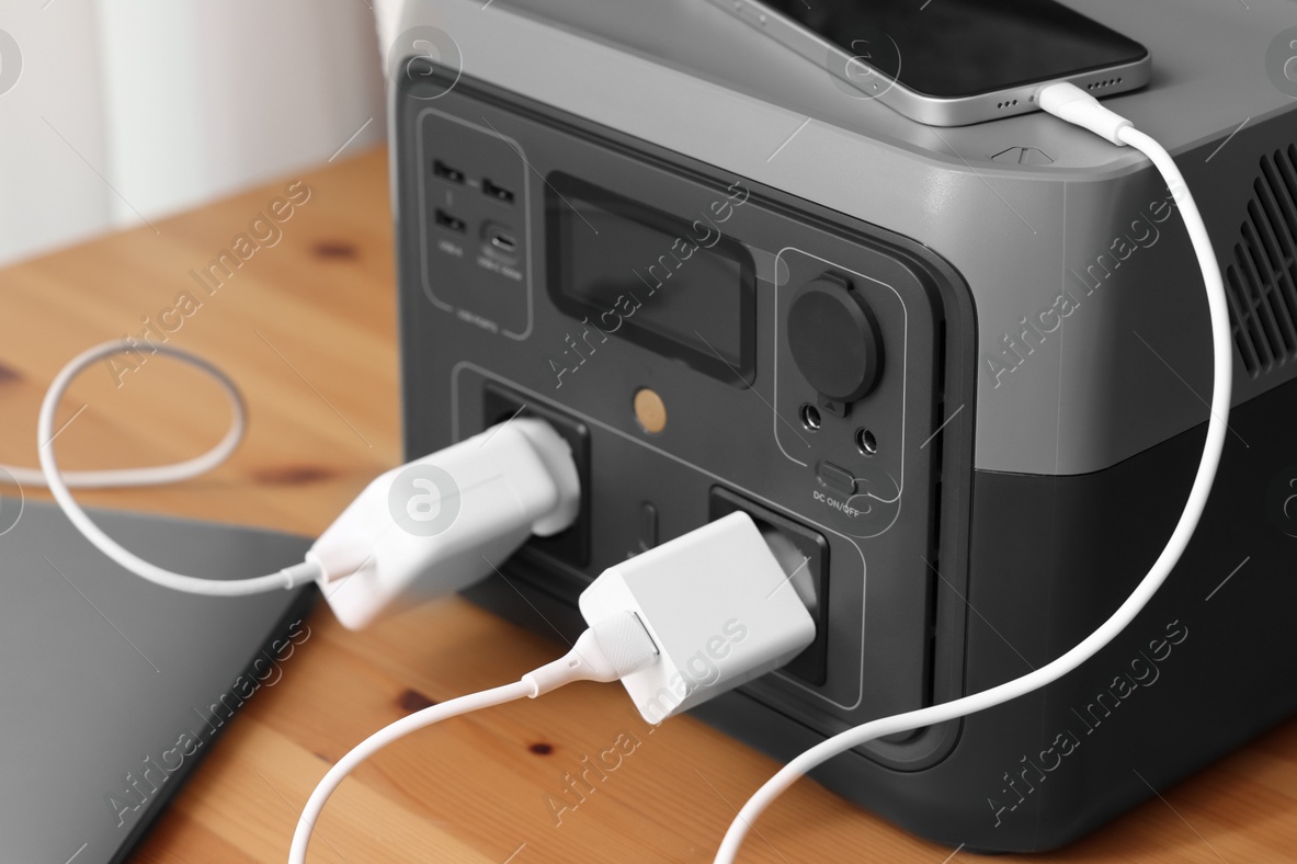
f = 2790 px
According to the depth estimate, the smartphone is seventy-two centimetres from the camera.
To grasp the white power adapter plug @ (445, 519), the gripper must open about four centimetres.
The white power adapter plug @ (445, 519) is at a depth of seventy-six centimetres.
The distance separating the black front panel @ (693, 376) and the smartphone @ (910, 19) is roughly eleven centimetres.
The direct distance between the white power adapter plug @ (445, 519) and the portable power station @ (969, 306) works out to seventeen centimetres.
